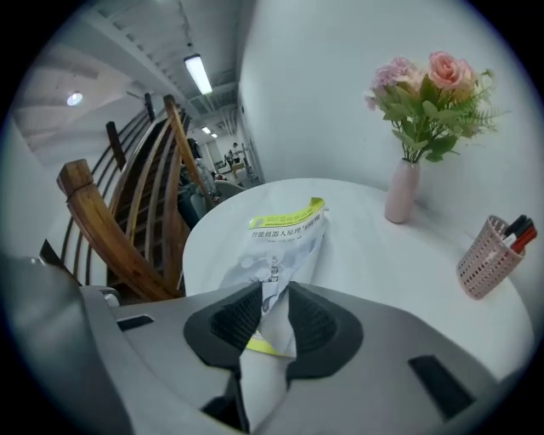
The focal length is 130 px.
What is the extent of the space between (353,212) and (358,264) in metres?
0.149

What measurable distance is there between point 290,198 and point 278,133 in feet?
3.214

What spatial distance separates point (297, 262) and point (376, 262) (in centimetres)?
13.1

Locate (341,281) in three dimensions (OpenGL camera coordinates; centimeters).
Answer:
(9.5, -8.8, -16.4)

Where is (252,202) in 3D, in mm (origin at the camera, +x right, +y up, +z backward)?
(-80, 66, -457)

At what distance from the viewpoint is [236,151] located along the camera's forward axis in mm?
4019

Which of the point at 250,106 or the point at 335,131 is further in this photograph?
the point at 250,106

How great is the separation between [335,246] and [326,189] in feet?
0.833

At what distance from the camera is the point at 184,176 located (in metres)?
2.045

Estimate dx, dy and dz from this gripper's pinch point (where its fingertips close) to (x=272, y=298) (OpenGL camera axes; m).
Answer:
(0.004, -0.049, -0.048)

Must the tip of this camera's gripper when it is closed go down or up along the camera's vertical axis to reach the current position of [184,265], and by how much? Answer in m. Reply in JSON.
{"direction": "down", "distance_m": 0.055}

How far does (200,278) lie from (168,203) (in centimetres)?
162.0

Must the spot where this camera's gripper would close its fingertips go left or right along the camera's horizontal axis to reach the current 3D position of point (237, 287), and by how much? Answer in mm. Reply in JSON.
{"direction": "left", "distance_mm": 23}

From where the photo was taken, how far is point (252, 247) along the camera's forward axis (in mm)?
243

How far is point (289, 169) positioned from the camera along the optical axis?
1.130 m

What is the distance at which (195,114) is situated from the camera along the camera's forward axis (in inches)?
108.23

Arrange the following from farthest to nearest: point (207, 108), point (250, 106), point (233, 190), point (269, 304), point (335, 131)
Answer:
point (207, 108)
point (250, 106)
point (233, 190)
point (335, 131)
point (269, 304)

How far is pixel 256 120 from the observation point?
166.3 cm

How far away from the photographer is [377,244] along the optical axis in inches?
7.69

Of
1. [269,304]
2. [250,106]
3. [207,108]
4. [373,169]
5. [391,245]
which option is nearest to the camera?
[269,304]

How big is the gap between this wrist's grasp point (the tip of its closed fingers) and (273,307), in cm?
6.8

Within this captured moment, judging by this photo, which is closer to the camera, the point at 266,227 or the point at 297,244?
the point at 297,244

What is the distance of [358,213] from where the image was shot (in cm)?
27.5

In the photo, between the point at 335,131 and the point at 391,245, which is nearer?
the point at 391,245

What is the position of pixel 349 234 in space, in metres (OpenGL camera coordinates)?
(0.147, -0.028, -0.232)

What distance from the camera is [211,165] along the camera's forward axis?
3.936 meters

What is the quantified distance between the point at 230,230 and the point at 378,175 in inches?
19.36
